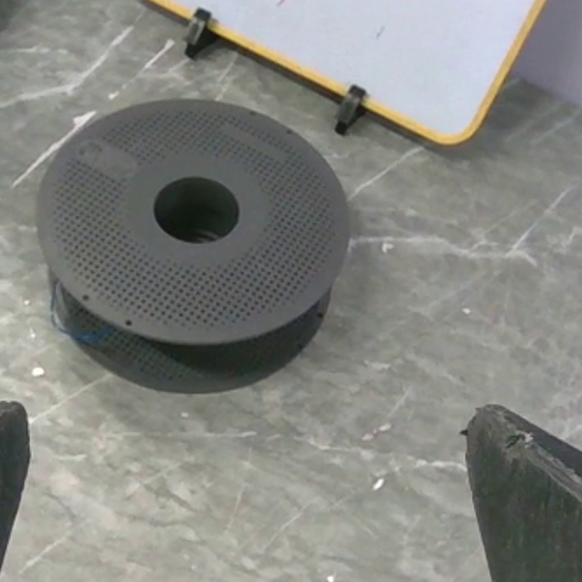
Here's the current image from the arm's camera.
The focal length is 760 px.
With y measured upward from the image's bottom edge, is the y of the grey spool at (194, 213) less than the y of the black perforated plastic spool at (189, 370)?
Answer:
No
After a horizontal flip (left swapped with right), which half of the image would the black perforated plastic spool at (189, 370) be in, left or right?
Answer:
Right
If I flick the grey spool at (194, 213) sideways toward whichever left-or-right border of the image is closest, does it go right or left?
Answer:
Left
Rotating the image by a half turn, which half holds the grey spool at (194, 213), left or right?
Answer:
Right
